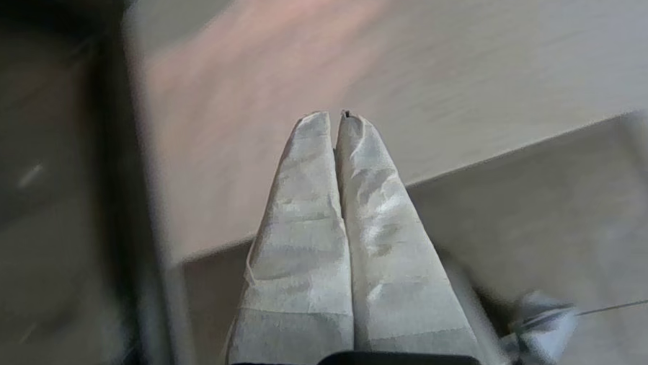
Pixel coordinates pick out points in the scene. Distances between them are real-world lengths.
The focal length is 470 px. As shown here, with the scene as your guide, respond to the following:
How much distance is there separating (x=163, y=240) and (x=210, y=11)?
0.211 meters

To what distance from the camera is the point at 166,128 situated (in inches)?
16.43

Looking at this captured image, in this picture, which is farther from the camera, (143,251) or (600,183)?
(143,251)

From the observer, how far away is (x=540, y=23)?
31.0cm

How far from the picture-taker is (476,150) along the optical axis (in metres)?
0.325

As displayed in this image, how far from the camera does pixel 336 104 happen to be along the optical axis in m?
0.360

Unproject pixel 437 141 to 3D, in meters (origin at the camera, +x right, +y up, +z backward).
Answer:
(0.079, 0.030, -0.334)

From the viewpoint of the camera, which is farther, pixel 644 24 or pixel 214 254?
pixel 214 254

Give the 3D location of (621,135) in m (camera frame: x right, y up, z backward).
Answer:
(0.182, 0.029, -0.297)

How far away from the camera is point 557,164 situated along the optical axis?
1.019ft

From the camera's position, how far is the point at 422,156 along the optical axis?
1.110 ft

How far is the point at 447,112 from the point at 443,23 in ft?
0.211

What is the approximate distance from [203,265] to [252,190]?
8.3 centimetres

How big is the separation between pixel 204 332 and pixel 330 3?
0.981 feet

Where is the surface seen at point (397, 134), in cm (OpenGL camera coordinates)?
(5.3, 3.6, -34.5)

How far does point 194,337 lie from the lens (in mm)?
413

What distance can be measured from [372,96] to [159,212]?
0.221 metres

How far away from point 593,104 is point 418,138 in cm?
10.9

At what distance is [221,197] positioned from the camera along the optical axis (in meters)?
0.396

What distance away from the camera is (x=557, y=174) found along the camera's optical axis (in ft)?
1.024

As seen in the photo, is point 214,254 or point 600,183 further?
point 214,254
